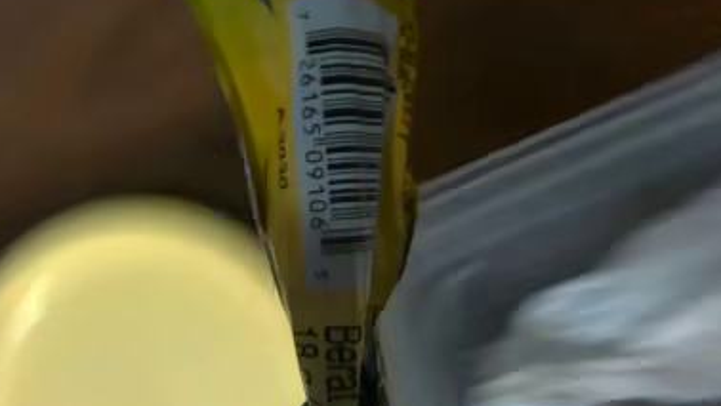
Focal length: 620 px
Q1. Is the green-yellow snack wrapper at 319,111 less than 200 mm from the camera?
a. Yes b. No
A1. a.

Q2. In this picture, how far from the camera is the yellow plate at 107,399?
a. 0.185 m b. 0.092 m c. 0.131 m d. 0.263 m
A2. d.

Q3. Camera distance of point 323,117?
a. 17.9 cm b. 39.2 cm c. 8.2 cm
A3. c.

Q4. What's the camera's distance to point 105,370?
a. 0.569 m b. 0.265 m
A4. b.

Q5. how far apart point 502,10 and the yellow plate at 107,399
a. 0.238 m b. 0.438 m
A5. a.

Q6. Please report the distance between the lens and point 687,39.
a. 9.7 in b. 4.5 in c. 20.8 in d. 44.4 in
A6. a.

